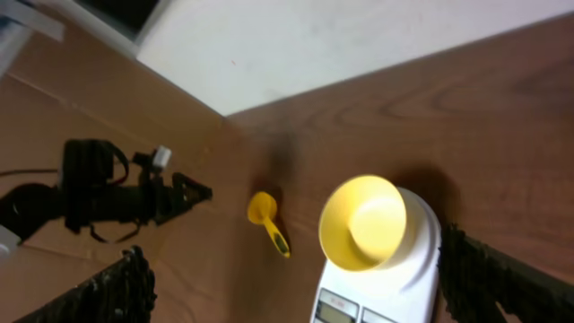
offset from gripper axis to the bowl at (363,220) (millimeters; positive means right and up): [+105, -165]
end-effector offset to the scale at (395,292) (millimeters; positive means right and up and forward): [+127, -206, +170]
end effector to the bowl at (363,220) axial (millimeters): 251
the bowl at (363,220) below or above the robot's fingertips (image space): above
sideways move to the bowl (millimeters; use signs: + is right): +105
